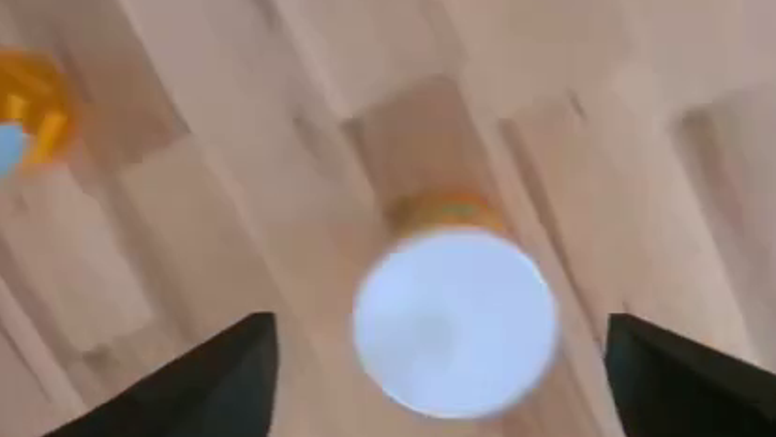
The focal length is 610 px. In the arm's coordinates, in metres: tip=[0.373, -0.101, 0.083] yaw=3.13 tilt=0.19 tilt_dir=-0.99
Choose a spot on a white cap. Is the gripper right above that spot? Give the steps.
White cap: at (452, 323)
Going straight down, the gripper lands at: (453, 295)
Gap right in the picture ≈ 0.000 m
Gap up in the picture ≈ -0.006 m
Picture right, in the arm's axes = (cos(yaw), sin(yaw)) = (cos(3.13), sin(3.13)) = (-1.000, 0.012)
Picture up, in the arm's axes = (-sin(yaw), cos(yaw)) = (-0.012, -1.000)
Move = gap right · picture right + gap up · picture up = 0.000 · (-1.000, 0.012) + (-0.006) · (-0.012, -1.000) = (0.000, 0.006) m
Target = tip + move = (0.373, -0.101) + (0.000, 0.006) = (0.373, -0.095) m
Length of the move = √(0.000² + 0.006²) = 0.006 m
Lined up (within 0.02 m)? 0.006 < 0.02, so yes
